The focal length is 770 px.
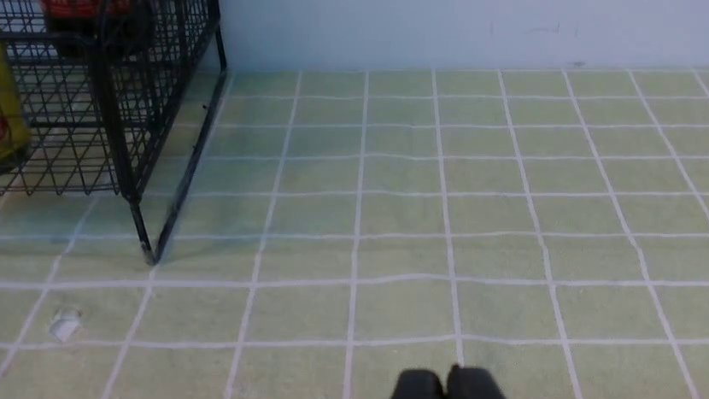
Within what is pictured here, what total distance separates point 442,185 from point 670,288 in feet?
0.468

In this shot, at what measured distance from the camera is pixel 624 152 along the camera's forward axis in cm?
48.8

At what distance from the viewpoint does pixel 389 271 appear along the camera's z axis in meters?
0.388

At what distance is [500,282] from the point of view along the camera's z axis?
1.251 feet

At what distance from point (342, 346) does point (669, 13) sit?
38.6cm

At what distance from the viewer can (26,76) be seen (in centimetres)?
58.0

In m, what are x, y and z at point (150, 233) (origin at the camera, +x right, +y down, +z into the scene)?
(-0.107, 0.018, 0.415)

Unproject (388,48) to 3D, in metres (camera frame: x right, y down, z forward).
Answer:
(0.026, -0.115, 0.589)

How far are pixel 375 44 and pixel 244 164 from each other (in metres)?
0.167

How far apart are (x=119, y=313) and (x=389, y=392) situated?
0.133 metres

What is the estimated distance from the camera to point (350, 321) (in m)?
0.356

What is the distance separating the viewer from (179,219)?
1.413 ft

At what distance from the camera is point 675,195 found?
1.462 ft

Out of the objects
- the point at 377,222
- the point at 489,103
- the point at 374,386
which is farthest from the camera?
the point at 489,103

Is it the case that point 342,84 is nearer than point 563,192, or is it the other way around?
point 563,192

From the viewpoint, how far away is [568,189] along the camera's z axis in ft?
1.488

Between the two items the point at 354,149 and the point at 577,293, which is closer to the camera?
the point at 577,293

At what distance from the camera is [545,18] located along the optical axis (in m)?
0.572

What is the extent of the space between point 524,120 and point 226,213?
21.6 cm

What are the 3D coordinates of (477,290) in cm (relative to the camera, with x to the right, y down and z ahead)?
(6.0, 4.5, 37.6)

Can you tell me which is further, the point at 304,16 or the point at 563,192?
the point at 304,16

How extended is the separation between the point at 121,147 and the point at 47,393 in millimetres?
112

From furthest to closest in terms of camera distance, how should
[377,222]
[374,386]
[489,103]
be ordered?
[489,103]
[377,222]
[374,386]
